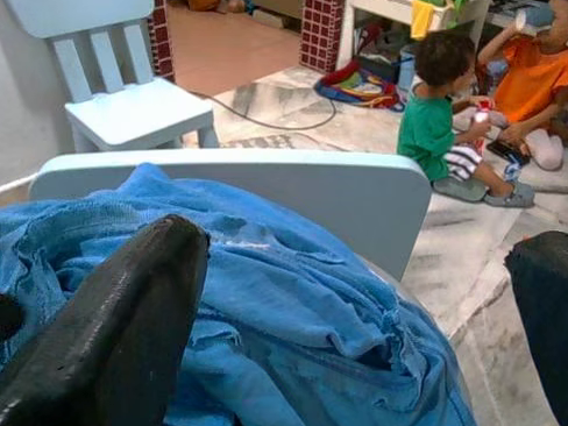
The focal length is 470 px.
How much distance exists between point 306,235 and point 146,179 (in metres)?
0.100

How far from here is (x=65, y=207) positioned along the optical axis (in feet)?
0.770

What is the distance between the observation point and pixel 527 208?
4.527 ft

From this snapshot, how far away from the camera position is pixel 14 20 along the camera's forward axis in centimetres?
111.9

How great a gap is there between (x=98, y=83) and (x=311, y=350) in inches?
47.52

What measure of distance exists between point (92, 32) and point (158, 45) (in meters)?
0.202

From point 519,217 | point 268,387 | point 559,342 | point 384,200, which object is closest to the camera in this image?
point 559,342

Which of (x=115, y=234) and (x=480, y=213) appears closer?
(x=115, y=234)

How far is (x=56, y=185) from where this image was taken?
0.413m

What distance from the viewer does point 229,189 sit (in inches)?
12.43

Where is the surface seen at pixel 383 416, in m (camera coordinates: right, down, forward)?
(0.051, 0.104, 0.236)

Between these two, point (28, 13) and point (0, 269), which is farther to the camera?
point (28, 13)

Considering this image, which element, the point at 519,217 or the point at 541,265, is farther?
the point at 519,217

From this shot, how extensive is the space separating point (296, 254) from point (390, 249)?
0.232m

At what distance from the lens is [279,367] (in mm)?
228

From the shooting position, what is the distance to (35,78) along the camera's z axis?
3.926 ft

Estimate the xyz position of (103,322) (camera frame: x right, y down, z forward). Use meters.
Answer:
(-0.025, 0.015, 0.066)

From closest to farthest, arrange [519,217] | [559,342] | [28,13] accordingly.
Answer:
[559,342], [28,13], [519,217]

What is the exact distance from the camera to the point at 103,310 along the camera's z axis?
68 mm

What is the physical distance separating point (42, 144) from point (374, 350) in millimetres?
1254

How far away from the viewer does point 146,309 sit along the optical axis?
0.239 feet

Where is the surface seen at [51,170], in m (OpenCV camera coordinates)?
(-0.193, -0.035, 0.412)

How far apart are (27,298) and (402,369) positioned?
6.84 inches
